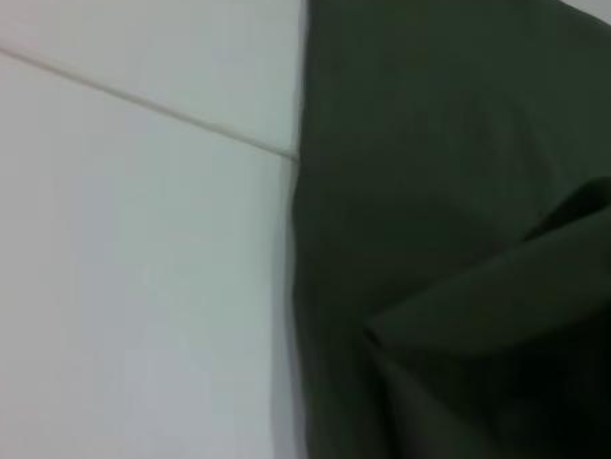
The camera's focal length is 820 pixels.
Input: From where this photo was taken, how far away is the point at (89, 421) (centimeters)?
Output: Approximately 20 centimeters.
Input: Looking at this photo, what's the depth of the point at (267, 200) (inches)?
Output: It's roughly 11 inches from the lens.
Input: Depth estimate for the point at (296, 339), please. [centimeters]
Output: It's 25 centimeters away.
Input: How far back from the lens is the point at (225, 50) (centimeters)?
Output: Estimated at 32 centimeters.
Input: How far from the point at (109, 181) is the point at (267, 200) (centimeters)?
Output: They're about 5 centimeters apart.
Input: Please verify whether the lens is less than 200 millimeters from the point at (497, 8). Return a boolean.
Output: False
